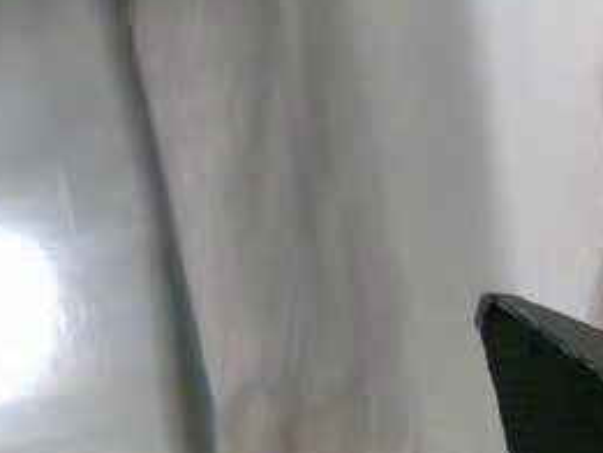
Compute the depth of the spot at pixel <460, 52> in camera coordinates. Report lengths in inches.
Somewhere near 9.1 inches.
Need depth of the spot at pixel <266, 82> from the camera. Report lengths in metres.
Approximately 0.304 metres.
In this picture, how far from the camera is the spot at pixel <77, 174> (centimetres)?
Looks like 63.5 centimetres.
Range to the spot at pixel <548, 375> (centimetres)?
The depth is 10.3 centimetres.
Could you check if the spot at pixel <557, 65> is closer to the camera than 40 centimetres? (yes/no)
yes
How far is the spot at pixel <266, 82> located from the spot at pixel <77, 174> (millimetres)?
I'd say 361 millimetres.
